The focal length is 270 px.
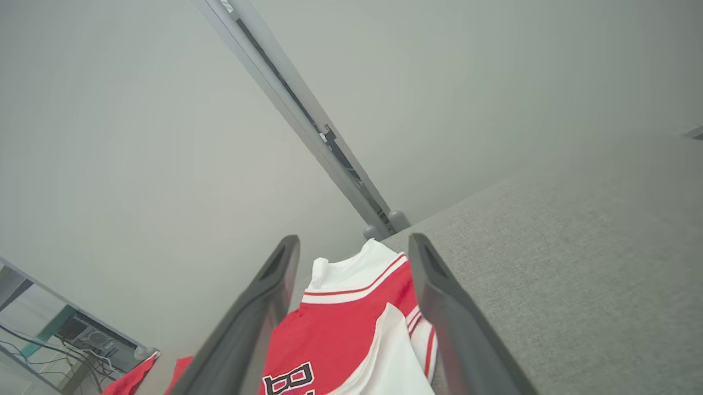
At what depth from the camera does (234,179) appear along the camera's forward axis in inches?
24.43

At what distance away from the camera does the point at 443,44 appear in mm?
476

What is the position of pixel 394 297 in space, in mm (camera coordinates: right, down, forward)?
(42, 77, 270)

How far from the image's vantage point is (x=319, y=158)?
0.60 m

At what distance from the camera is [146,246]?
2.356ft

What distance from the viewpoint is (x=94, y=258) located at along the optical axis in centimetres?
73.8

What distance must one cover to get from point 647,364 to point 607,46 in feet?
1.91

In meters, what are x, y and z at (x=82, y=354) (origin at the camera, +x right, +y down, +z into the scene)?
(-1.322, 0.658, 1.268)

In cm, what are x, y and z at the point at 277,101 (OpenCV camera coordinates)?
(-14.8, -23.5, 53.7)

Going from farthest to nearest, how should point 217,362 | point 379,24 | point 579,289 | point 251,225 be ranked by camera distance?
1. point 251,225
2. point 379,24
3. point 579,289
4. point 217,362

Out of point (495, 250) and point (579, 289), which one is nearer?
point (579, 289)

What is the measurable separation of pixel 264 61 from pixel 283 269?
53.8cm

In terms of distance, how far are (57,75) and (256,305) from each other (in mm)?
758

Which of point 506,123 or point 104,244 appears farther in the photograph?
point 104,244

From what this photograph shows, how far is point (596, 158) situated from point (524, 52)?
30.6 centimetres

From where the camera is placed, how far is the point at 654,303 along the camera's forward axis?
16.3 centimetres

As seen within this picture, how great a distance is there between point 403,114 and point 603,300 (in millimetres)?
457

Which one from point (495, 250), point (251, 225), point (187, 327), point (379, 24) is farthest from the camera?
point (187, 327)

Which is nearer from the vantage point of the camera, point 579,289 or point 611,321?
point 611,321

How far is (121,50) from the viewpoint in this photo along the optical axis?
1.579 feet

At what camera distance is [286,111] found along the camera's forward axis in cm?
54.6

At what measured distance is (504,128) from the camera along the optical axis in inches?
21.64

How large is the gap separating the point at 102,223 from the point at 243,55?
56.9cm
